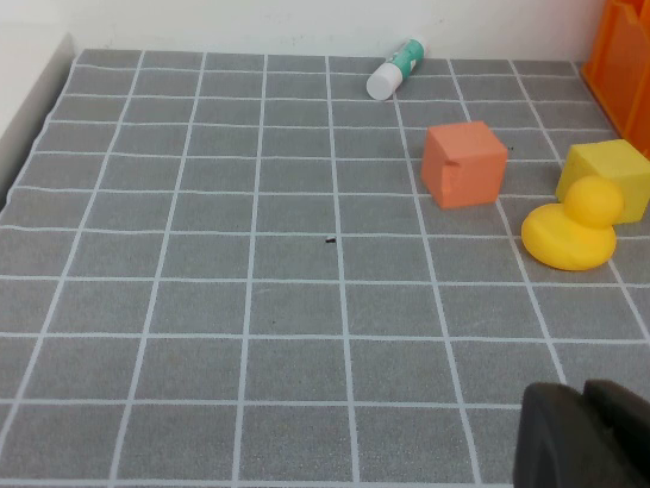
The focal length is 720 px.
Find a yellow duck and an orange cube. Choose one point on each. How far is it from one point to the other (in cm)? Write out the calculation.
Yellow duck: pixel (568, 235), depth ≈ 38.2 cm
Orange cube: pixel (466, 157), depth ≈ 40.7 cm
Difference across the image ≈ 6.5 cm
Depth difference = 40.7 - 38.2 = 2.5 cm
Distance = √(difference across the image² + depth difference²) = √(6.5² + 2.5²) = 7.0 cm
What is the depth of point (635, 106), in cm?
46.9
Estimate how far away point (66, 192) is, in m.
0.436
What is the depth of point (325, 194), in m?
0.439
